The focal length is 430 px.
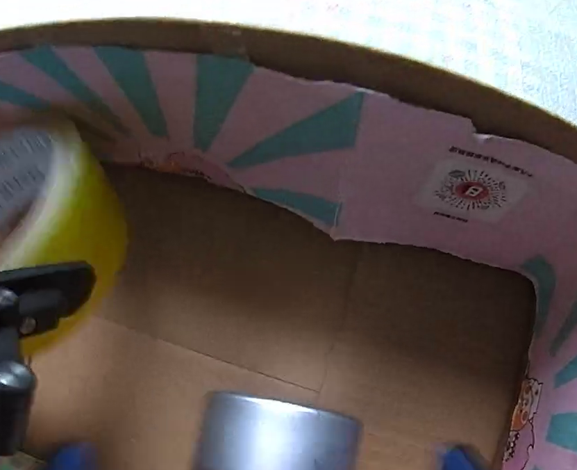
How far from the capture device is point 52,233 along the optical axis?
0.117 m

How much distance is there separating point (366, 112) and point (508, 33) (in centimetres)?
19.1

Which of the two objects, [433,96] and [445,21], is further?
[445,21]

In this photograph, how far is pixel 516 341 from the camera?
0.165 meters

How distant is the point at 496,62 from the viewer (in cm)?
21.3

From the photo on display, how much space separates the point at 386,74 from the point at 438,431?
0.451 ft

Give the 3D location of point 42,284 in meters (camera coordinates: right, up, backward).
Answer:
(-0.063, -0.010, -0.097)

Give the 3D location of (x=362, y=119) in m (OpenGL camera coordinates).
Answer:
(0.020, 0.031, -0.111)

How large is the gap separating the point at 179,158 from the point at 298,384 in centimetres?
10.6

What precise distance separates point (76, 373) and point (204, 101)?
13.4 centimetres

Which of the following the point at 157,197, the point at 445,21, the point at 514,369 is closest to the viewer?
the point at 514,369

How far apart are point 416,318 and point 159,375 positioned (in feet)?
0.370

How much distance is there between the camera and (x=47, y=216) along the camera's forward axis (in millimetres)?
118

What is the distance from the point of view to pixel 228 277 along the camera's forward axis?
182mm

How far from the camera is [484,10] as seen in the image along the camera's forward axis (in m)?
0.228

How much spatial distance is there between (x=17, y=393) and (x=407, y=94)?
0.108 metres

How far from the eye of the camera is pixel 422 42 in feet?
0.717

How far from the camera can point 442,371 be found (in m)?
0.164

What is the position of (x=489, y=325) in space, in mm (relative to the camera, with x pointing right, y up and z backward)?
(88, -35, -168)

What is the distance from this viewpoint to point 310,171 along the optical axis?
143 millimetres

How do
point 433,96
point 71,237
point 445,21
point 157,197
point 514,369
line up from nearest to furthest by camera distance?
1. point 433,96
2. point 71,237
3. point 514,369
4. point 157,197
5. point 445,21

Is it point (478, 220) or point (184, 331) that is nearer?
point (478, 220)
